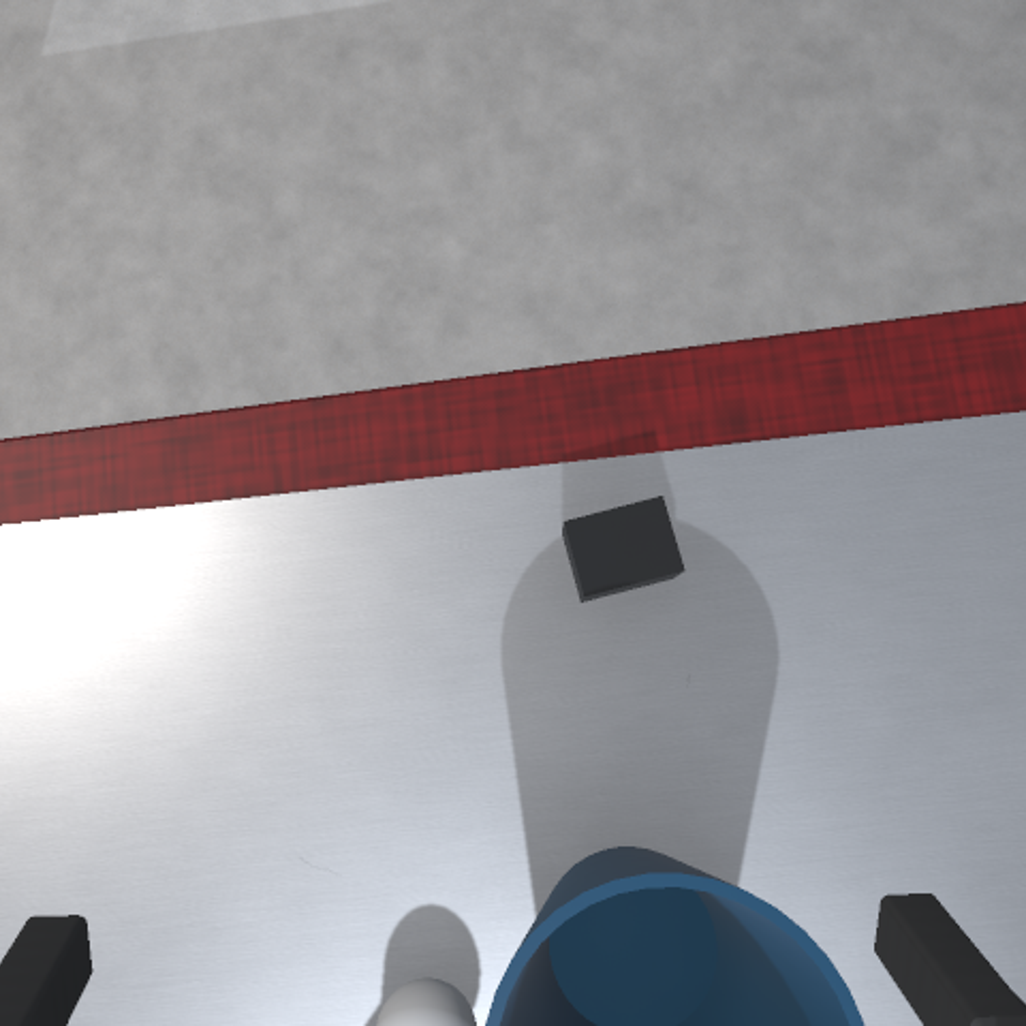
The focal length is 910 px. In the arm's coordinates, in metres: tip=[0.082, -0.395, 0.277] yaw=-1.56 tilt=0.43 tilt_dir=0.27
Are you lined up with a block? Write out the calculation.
Block: pixel (623, 548)
Where the gripper would land: (527, 746)
Error right in the picture ≈ 0.033 m
Error up in the picture ≈ 0.063 m
Picture right, in the arm's axes = (cos(yaw), sin(yaw)) = (cos(-1.56), sin(-1.56)) = (0.011, -1.000)
Picture up, in the arm's axes = (-sin(yaw), cos(yaw)) = (1.000, 0.011)
Move = error right × picture right + error up × picture up = 0.033 × (0.011, -1.000) + 0.063 × (1.000, 0.011) = (0.063, -0.032) m
Target = tip + move = (0.082, -0.395) + (0.063, -0.032) = (0.145, -0.427) m
Length of the move = √(0.063² + (-0.032)²) = 0.071 m
Lined up (within 0.02 m)? 0.071 ≥ 0.02, so no
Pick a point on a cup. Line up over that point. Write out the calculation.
Cup: pixel (665, 954)
Where the gripper would land: (527, 746)
Error right in the picture ≈ 0.042 m
Error up in the picture ≈ -0.063 m
Picture right, in the arm's axes = (cos(yaw), sin(yaw)) = (cos(-1.56), sin(-1.56)) = (0.011, -1.000)
Picture up, in the arm's axes = (-sin(yaw), cos(yaw)) = (1.000, 0.011)
Move = error right × picture right + error up × picture up = 0.042 × (0.011, -1.000) + (-0.063) × (1.000, 0.011) = (-0.063, -0.043) m
Target = tip + move = (0.082, -0.395) + (-0.063, -0.043) = (0.019, -0.438) m
Length of the move = √((-0.063)² + (-0.043)²) = 0.076 m
Already lined up (within 0.02 m)? 0.076 ≥ 0.02, so no
